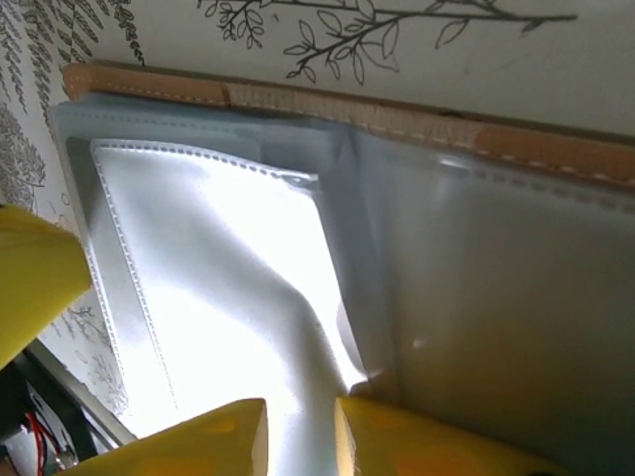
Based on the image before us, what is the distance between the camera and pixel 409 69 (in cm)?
6.4

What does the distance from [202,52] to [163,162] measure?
22 millimetres

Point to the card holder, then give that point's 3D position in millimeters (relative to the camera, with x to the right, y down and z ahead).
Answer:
[557, 306], at (29, 8, 63)

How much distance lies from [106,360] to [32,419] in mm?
182

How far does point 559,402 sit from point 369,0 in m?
0.058

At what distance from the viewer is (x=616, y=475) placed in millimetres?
67

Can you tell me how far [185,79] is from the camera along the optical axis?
0.094m

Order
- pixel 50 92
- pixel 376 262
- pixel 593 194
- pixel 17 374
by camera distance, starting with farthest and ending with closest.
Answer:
pixel 17 374
pixel 50 92
pixel 376 262
pixel 593 194

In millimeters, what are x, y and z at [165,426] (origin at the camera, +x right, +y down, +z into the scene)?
(-51, 64, 171)

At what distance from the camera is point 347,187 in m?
0.075

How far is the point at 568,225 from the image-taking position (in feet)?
0.191

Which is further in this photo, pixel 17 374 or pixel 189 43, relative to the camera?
pixel 17 374

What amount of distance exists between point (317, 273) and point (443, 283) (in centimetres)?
2.1

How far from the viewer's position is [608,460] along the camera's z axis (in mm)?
67

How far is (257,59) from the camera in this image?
0.081 metres

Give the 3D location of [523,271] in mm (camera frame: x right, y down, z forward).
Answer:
(25, 4, 64)

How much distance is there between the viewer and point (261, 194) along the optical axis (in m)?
0.083

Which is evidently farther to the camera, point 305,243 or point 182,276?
point 182,276
